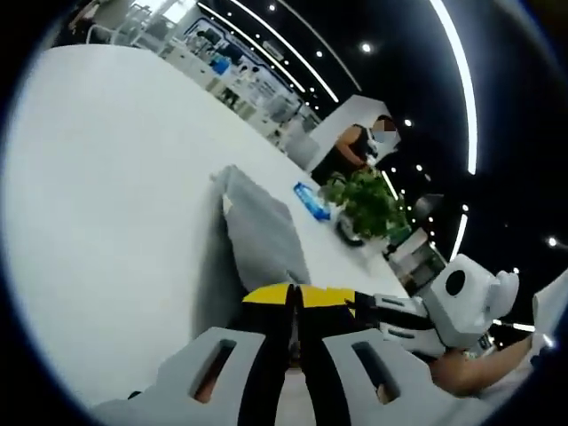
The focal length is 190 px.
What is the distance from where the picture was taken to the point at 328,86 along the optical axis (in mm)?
4474

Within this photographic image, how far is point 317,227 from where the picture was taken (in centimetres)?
60.6

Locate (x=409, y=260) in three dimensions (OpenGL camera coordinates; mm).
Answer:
(3637, -1631, -4828)

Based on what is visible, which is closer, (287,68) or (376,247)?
(376,247)

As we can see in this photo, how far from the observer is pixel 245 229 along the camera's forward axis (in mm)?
220

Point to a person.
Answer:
(359, 149)

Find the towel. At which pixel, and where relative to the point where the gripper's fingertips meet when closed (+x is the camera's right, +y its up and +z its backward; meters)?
(259,232), offset (-0.038, 0.019, -0.115)

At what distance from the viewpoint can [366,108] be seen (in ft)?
11.147

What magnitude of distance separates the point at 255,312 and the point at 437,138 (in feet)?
13.789

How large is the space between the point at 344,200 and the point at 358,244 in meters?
0.197

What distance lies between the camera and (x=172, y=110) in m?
0.366

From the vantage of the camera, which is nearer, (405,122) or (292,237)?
(292,237)

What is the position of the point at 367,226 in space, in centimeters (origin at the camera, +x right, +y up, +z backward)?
(28.5, -7.2, -66.4)

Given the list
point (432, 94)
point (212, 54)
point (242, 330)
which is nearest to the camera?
point (242, 330)

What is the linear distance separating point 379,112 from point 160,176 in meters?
4.034

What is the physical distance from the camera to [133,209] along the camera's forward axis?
0.146 meters

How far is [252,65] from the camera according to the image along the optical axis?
431.4 centimetres

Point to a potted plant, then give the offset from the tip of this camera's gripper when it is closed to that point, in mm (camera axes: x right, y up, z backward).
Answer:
[371,202], offset (315, 69, -568)

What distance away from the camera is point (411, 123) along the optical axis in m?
3.099

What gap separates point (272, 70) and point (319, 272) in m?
6.097
